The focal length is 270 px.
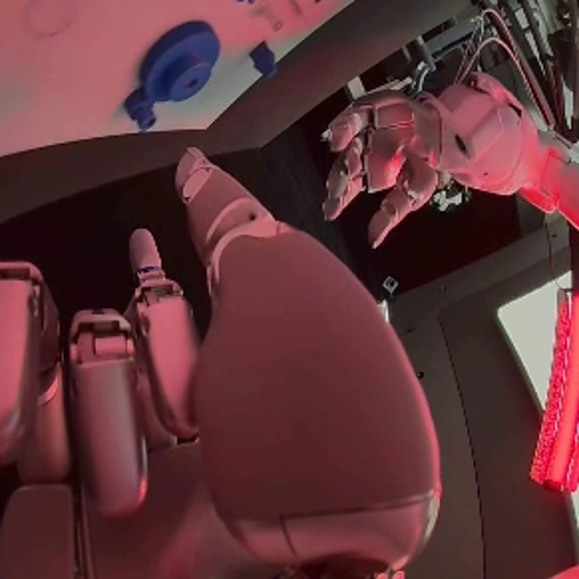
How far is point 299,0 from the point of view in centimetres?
16.0

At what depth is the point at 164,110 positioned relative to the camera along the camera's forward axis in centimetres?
20.0

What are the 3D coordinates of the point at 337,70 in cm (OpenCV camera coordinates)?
(10.2, -31.0, 42.6)

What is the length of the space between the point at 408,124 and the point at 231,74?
189 millimetres

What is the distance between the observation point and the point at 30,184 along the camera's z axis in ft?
0.443

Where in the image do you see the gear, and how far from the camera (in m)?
(176, 64), 0.134 m

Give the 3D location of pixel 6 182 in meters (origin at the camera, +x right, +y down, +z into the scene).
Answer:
(-0.190, -0.062, 0.107)

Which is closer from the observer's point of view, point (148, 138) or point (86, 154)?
point (86, 154)

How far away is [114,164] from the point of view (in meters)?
0.224

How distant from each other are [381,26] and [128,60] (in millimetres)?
378

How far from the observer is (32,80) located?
71 mm

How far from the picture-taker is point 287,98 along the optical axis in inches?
16.33

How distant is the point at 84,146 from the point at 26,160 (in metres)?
0.052

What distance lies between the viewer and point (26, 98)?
0.075m

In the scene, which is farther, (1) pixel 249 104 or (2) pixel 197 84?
(1) pixel 249 104

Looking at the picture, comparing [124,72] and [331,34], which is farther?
[331,34]

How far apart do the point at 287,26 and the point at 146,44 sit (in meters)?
0.141

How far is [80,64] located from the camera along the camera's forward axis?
3.54 inches
